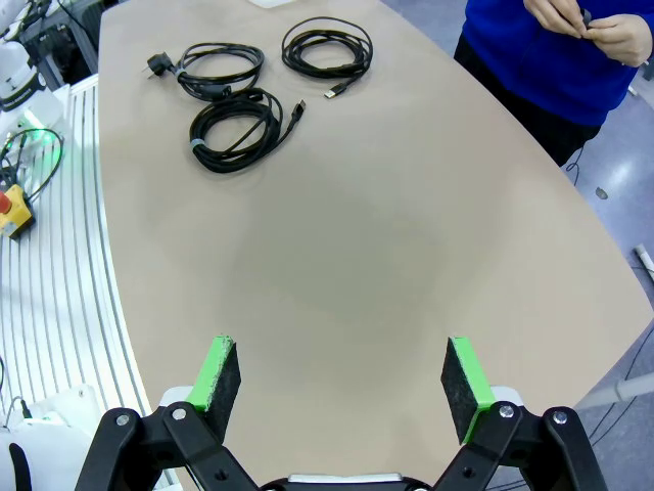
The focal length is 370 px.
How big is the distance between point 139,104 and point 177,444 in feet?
1.91

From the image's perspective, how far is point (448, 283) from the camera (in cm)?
37.8

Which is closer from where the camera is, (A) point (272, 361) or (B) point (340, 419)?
(B) point (340, 419)

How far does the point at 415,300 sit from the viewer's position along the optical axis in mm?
370

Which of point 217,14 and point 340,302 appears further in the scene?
point 217,14

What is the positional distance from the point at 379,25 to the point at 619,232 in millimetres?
1624

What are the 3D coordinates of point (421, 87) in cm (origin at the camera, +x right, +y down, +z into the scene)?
(14.3, -25.8, 51.8)

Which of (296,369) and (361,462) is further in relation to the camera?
(296,369)

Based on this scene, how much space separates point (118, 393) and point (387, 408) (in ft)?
1.28

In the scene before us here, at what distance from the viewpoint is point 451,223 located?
411mm

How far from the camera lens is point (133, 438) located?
80 mm

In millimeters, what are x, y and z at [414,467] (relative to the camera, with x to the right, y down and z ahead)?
(80, 197, 298)

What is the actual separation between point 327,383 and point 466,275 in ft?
0.61

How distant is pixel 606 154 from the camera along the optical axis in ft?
5.46

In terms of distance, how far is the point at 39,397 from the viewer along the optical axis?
0.44m

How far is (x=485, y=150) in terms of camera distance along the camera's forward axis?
0.46 metres

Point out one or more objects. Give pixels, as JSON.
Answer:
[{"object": "cables", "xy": [234, 129]}]

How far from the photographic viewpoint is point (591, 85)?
0.49 m
